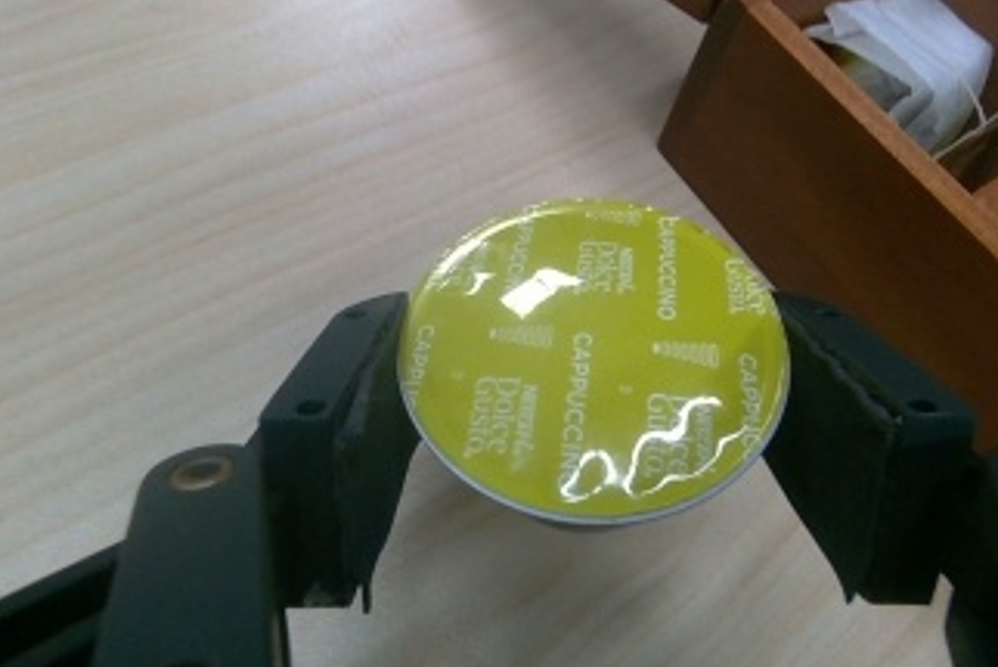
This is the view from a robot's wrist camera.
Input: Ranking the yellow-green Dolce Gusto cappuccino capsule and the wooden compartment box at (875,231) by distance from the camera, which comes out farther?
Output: The wooden compartment box.
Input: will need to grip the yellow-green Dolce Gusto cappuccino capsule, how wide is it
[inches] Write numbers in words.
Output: Two inches.
